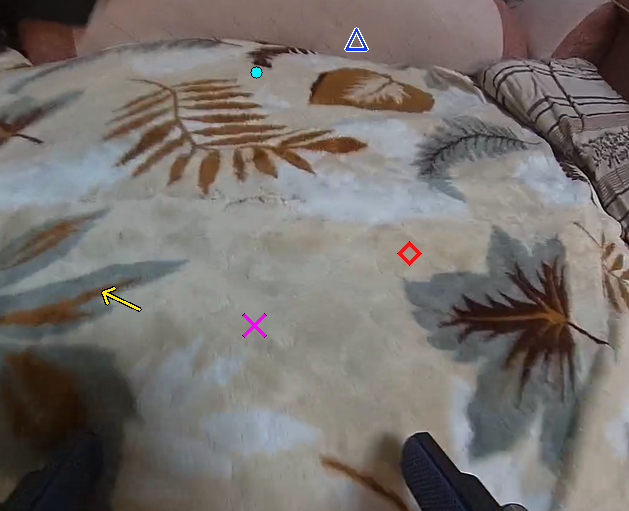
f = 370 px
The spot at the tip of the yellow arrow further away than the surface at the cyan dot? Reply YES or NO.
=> NO.
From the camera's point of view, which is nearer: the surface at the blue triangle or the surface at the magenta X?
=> surface at the magenta X
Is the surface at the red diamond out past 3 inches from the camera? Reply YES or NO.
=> YES.
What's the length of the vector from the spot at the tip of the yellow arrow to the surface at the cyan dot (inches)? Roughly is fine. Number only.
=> 10
